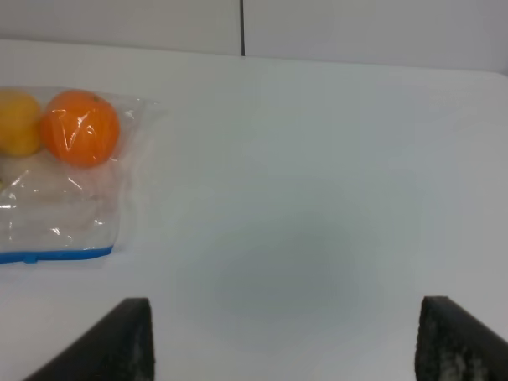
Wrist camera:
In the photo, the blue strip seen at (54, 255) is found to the left of the gripper.
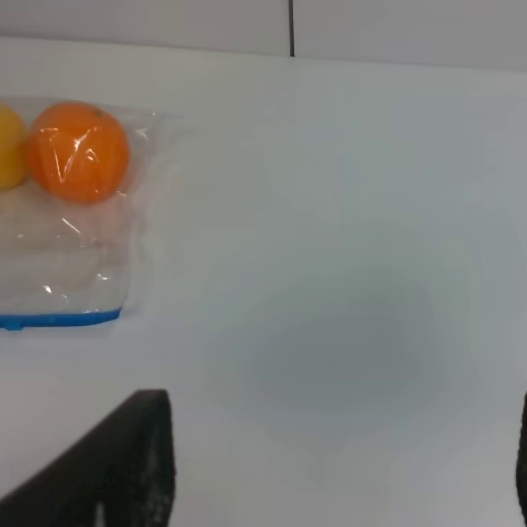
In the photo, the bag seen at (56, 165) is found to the left of the gripper.
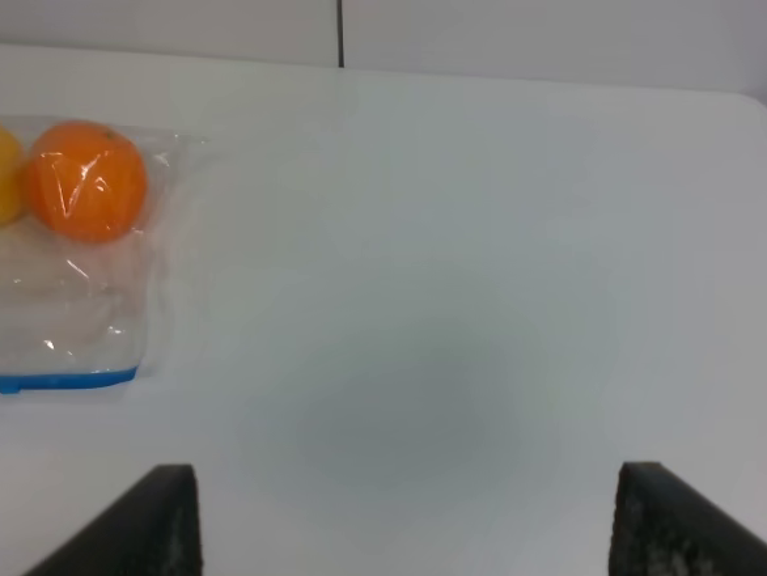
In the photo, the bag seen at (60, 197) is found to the left of the gripper.
